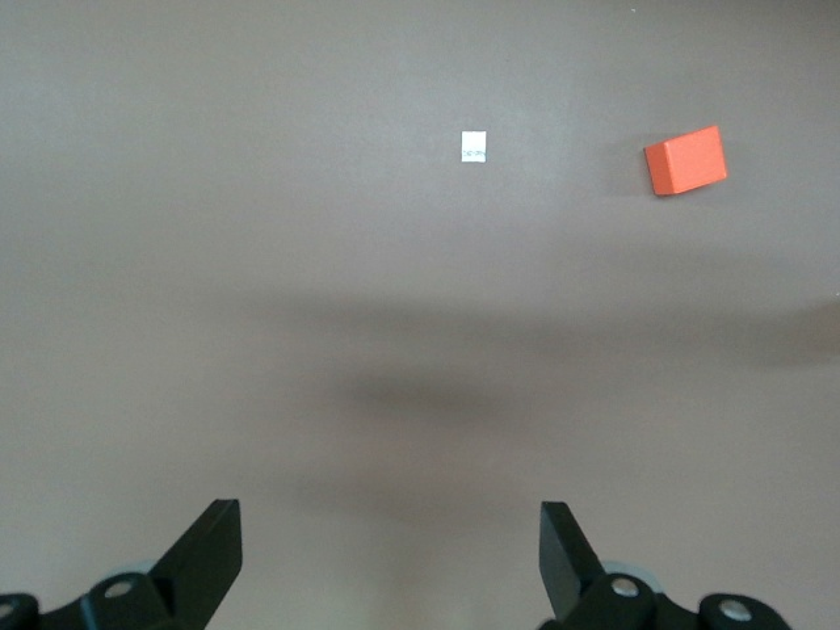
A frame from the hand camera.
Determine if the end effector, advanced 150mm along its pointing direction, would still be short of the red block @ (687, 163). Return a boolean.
True

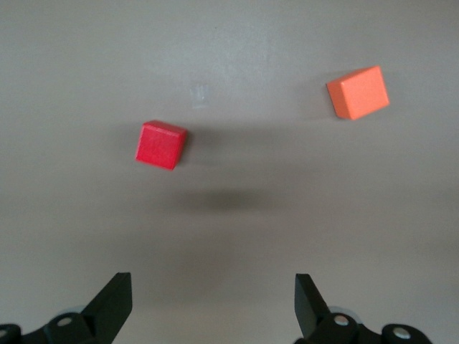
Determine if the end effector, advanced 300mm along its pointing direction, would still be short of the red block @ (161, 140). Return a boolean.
False

